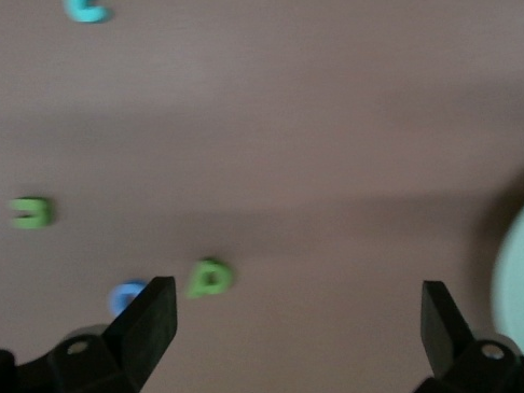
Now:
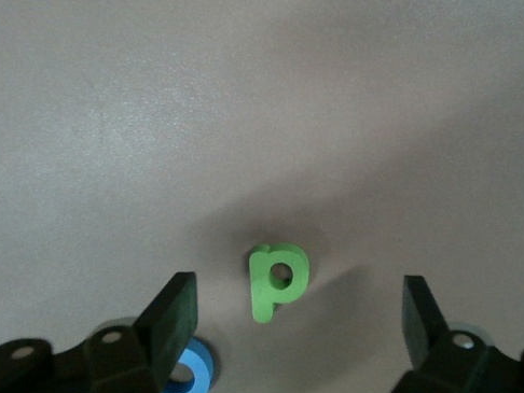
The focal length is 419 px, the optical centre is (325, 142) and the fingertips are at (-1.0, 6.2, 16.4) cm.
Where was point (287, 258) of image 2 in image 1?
[216, 272]
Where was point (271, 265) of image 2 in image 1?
[206, 271]
